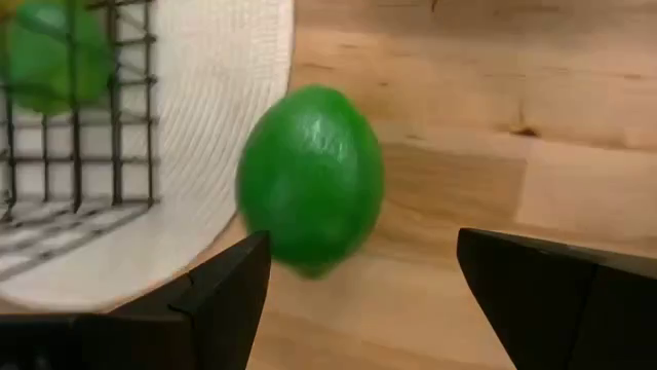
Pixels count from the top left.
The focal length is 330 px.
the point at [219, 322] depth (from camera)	6.8 cm
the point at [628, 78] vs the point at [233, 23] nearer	the point at [628, 78]
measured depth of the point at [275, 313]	20.5 cm
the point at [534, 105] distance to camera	16.6 cm
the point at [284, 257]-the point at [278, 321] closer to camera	the point at [284, 257]
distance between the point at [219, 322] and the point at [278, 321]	14.8 cm
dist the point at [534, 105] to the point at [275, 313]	18.6 cm
